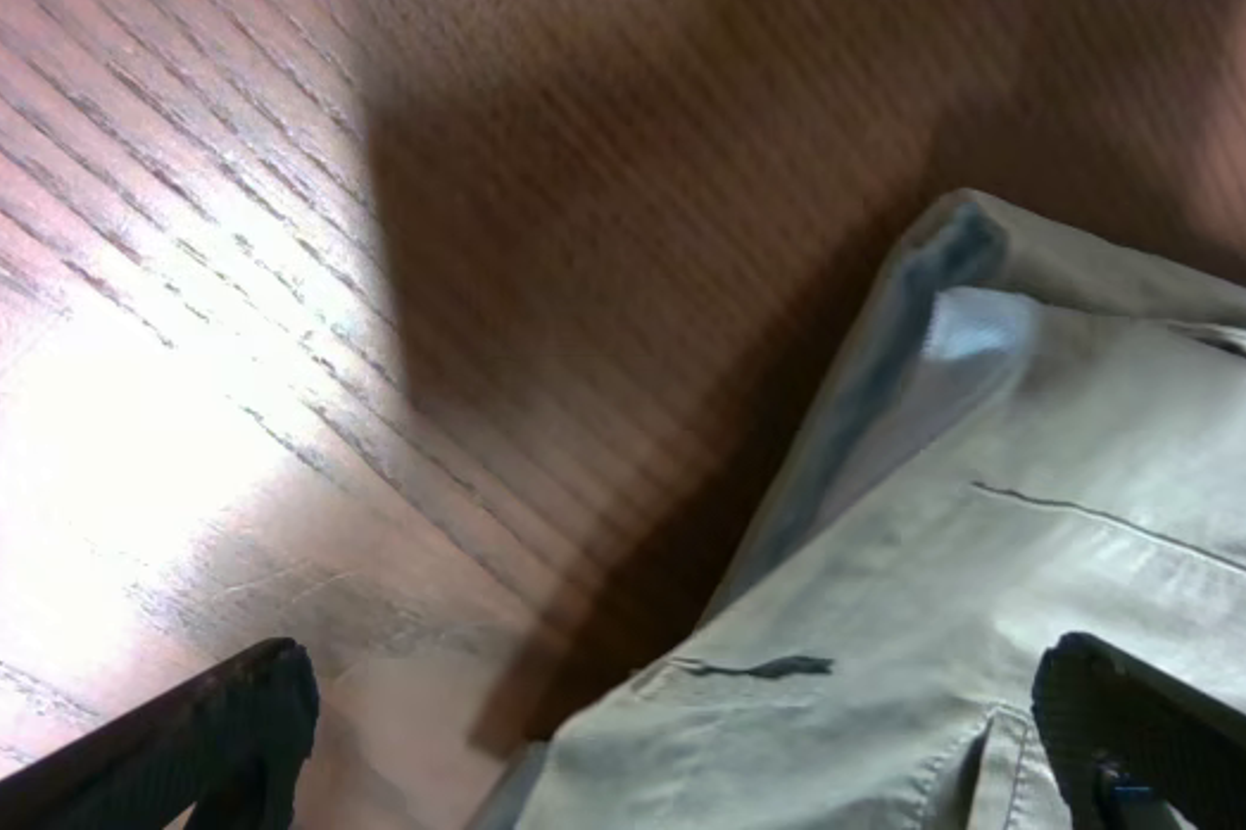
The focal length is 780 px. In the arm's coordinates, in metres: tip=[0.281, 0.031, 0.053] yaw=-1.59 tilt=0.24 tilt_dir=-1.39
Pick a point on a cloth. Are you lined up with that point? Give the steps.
Cloth: at (1109, 453)
Where the gripper would land: (595, 441)
Gap right in the image ~ 0.118 m
Gap up in the image ~ -0.012 m
Image right, in the arm's axes = (cos(yaw), sin(yaw)) = (cos(-1.59), sin(-1.59)) = (-0.019, -1.000)
Image up, in the arm's axes = (-sin(yaw), cos(yaw)) = (1.000, -0.019)
Move = gap right * image right + gap up * image up = 0.118 * (-0.019, -1.000) + (-0.012) * (1.000, -0.019) = (-0.014, -0.118) m
New position = tip + move = (0.281, 0.031) + (-0.014, -0.118) = (0.267, -0.087) m
Distance to move = sqrt((-0.014)**2 + (-0.118)**2) = 0.119 m
Lined up (within 0.02 m)? 0.119 >= 0.02, so no
